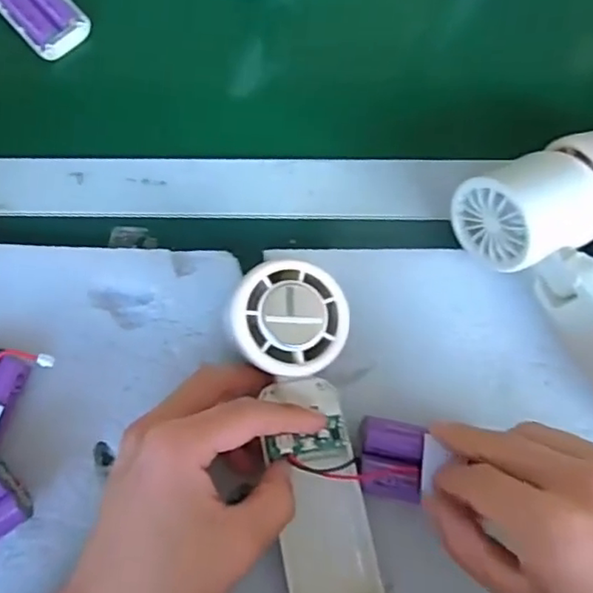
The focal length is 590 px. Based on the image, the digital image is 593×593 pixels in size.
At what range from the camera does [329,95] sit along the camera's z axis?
3.109 feet

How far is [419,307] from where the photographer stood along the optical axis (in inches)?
14.27

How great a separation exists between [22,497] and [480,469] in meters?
0.211

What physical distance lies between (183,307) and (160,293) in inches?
0.60

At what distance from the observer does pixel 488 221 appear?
353 mm

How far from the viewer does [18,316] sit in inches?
12.67

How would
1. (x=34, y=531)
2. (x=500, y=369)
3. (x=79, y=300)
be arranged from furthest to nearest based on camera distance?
1. (x=500, y=369)
2. (x=79, y=300)
3. (x=34, y=531)

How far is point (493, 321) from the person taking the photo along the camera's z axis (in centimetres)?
36.9

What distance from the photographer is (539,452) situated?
0.282 metres

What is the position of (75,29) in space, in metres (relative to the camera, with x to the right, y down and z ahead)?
(-0.156, -0.191, 0.373)

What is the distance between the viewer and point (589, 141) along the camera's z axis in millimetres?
360

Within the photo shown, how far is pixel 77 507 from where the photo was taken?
0.310 meters

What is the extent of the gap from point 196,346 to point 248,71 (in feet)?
1.105

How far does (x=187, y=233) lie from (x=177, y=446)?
14.7 centimetres

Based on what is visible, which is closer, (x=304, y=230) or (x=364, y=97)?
(x=304, y=230)

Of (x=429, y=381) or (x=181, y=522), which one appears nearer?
(x=181, y=522)

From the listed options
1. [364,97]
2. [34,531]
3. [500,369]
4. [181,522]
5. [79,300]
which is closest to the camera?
[181,522]

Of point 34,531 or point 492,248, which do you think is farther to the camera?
point 492,248

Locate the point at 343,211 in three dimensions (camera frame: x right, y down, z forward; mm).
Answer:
(25, -57, 381)

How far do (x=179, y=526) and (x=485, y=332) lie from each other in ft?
0.665

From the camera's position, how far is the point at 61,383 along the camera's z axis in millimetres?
316

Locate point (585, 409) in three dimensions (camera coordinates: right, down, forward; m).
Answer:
(0.142, 0.052, 0.362)

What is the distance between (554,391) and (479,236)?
0.088 m
